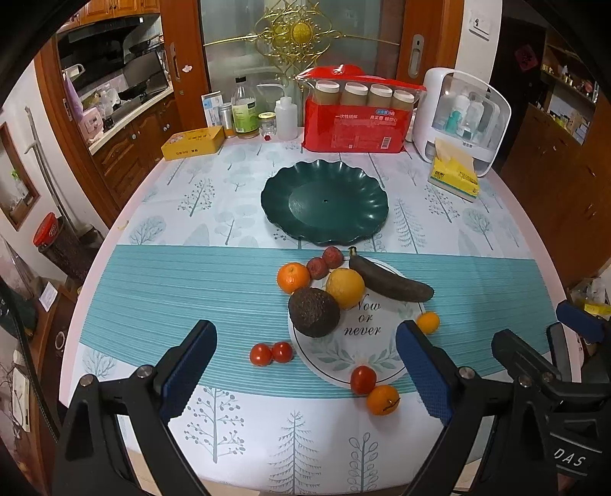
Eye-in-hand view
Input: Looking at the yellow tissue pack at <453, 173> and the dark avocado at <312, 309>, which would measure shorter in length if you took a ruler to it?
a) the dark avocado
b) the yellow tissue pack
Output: a
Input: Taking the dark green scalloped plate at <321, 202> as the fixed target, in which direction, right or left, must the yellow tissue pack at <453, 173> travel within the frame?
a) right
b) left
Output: b
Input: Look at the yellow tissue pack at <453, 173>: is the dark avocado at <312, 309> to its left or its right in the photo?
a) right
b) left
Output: b
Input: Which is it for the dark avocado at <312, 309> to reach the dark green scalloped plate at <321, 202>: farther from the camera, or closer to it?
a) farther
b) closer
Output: a
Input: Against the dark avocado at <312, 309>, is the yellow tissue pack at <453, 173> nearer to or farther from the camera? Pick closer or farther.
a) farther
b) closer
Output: a
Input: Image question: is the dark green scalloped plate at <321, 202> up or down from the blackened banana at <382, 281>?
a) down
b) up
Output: b
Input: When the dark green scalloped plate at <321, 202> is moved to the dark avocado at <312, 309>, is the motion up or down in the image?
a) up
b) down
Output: b
